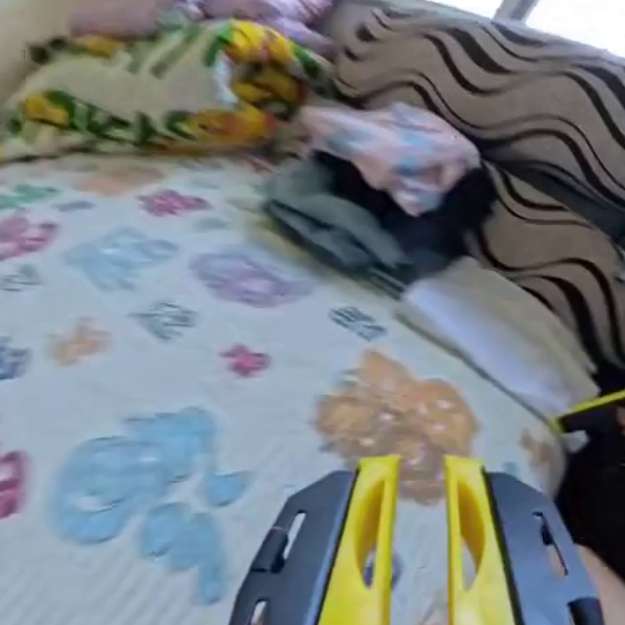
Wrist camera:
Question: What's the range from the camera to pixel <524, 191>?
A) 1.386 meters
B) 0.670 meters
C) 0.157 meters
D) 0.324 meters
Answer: B)

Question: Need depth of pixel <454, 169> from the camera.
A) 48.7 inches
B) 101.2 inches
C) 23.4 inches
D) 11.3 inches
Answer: C)

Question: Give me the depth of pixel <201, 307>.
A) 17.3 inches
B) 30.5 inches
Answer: A)

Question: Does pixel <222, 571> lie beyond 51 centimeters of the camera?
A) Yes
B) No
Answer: B)

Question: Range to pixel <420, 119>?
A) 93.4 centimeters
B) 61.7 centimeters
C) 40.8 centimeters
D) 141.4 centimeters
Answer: B)

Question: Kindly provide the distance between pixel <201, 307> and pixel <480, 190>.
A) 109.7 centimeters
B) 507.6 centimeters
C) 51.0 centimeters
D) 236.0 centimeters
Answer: C)

